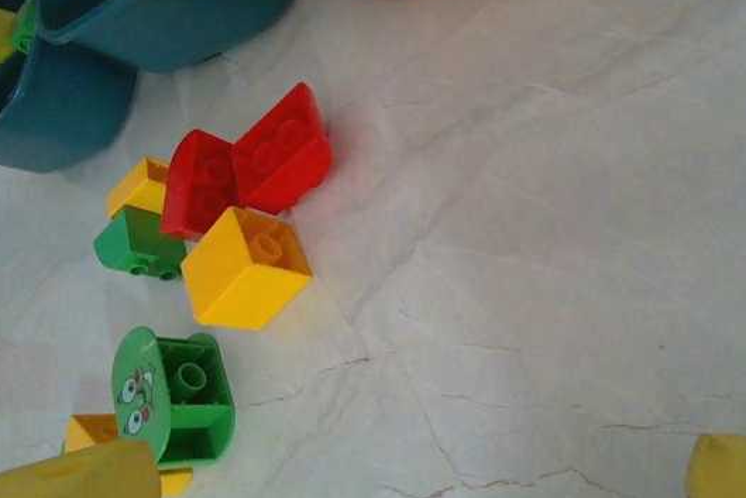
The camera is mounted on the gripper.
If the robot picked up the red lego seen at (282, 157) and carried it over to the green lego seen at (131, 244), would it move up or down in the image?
down

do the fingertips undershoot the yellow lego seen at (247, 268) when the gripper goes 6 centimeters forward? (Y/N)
Y

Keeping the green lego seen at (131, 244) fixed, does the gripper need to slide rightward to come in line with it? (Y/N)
N

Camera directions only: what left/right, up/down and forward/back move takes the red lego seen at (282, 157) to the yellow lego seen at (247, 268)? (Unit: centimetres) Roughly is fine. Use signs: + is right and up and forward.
[-1, -4, -1]

